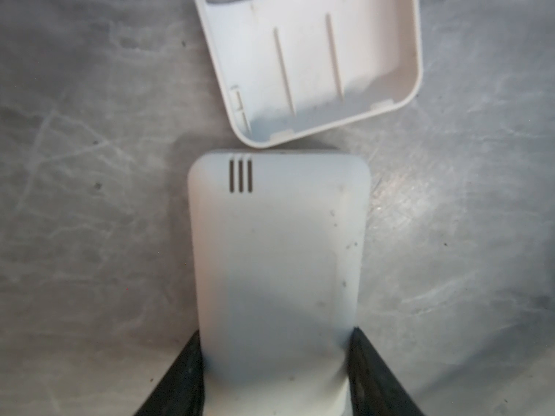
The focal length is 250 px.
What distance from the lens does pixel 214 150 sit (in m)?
0.073

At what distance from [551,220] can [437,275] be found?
5.3 cm

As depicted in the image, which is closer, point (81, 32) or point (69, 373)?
point (81, 32)

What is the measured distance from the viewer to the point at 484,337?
0.389 feet

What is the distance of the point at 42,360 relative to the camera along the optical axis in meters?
0.092

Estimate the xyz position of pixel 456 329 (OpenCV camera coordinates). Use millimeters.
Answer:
(83, 52, 115)

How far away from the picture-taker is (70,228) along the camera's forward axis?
0.262 feet

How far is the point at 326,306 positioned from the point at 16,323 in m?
0.107

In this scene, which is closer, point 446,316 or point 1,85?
point 1,85

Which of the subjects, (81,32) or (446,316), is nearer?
(81,32)

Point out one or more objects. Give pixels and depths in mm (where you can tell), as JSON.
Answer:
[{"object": "grey table", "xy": [49, 215], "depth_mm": 78}, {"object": "white cover", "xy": [316, 63], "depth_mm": 75}, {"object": "white remote", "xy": [278, 254]}]

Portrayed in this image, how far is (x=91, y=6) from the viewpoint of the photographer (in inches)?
2.53

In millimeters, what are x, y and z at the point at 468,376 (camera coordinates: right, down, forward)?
(96, 79, 125)

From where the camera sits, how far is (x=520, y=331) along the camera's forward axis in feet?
0.395

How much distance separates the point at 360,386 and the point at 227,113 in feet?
0.311

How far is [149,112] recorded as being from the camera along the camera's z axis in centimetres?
7.3

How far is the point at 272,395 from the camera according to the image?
0.086 meters
